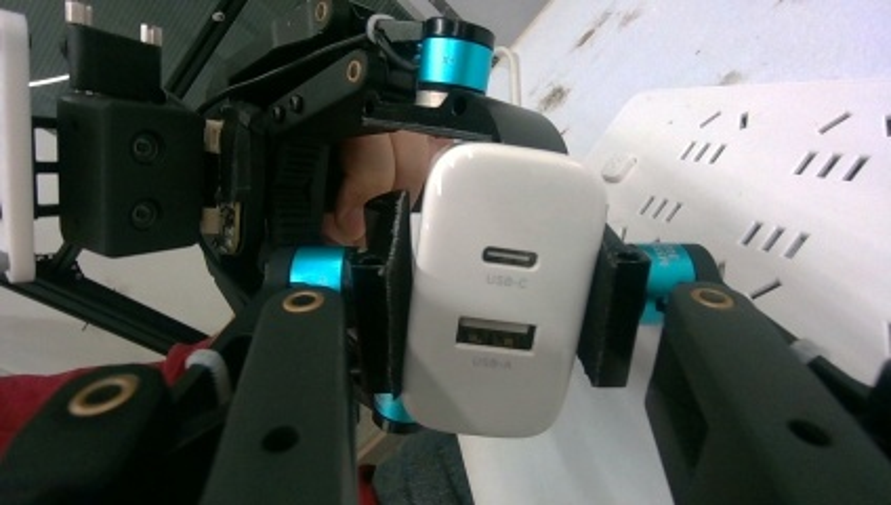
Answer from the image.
What's the physical length of the white charger? No need to be exact. Use a full sentence.
Measured end to end, the white charger is approximately 57mm.
the white charger, width
No need to be exact. Use a full sentence.
The real-world width of the white charger is close to 34mm.
Report the depth value at the white charger. No need to be exact. Use a full sentence.
The distance between the lens and the white charger is 86mm.
